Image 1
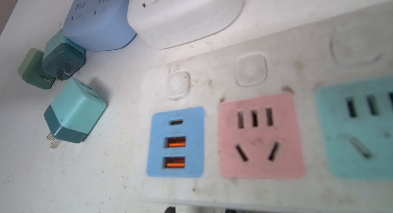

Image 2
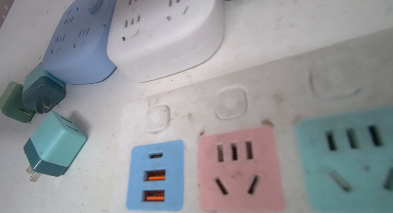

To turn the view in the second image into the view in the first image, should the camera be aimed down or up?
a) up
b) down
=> b) down
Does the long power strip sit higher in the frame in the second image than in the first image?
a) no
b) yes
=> a) no
